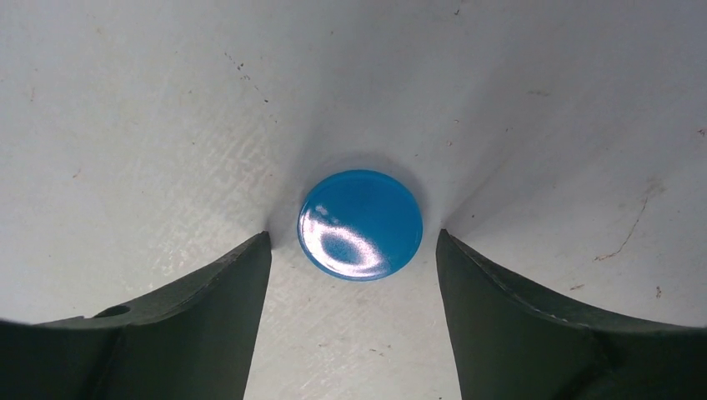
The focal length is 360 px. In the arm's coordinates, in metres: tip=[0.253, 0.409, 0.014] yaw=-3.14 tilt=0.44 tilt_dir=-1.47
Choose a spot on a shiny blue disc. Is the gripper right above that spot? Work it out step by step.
Shiny blue disc: pixel (359, 224)
Where the gripper would land: (352, 240)
Offset right in the image ≈ 0.003 m
Offset up in the image ≈ 0.009 m
Image right, in the arm's axes = (cos(yaw), sin(yaw)) = (cos(-3.14), sin(-3.14)) = (-1.000, -0.002)
Image up, in the arm's axes = (-sin(yaw), cos(yaw)) = (0.002, -1.000)
Move = offset right × image right + offset up × image up = 0.003 × (-1.000, -0.002) + 0.009 × (0.002, -1.000) = (-0.003, -0.009) m
Target = tip + move = (0.253, 0.409) + (-0.003, -0.009) = (0.250, 0.400) m
Length of the move = √((-0.003)² + (-0.009)²) = 0.009 m
Lined up (within 0.02 m)? 0.009 < 0.02, so yes
